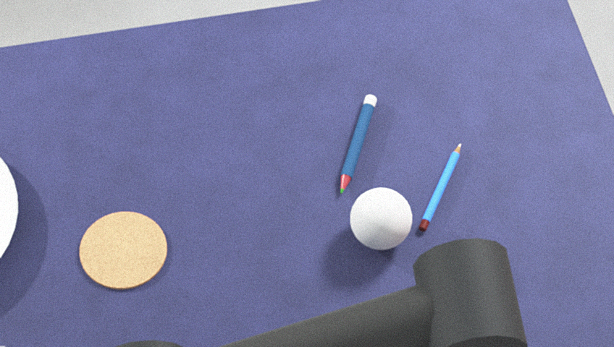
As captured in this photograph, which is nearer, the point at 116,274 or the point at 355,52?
the point at 116,274

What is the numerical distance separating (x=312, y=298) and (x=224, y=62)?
1.079 ft

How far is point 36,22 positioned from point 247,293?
4.993 ft

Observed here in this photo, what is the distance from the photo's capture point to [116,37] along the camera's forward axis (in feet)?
5.222

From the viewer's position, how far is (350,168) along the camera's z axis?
148.7 cm

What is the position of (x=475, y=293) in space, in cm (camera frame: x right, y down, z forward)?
(13.7, 9.7, 107.7)

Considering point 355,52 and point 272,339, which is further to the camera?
point 355,52

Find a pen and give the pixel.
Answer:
(439,190)

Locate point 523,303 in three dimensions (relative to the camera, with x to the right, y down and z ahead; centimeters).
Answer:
(23.2, 14.0, 141.8)

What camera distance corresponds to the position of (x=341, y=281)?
1426mm

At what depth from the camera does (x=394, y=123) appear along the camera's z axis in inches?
60.49

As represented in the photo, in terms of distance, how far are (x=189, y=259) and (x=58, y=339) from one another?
164 millimetres

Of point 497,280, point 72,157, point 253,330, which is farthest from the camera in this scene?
point 72,157

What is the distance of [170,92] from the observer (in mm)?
1551

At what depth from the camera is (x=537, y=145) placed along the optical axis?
1.526 metres

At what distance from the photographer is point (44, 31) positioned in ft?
9.085

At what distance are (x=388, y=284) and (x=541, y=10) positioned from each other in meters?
0.431

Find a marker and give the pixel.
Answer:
[358,141]

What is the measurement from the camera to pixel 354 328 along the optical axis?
3.598 ft
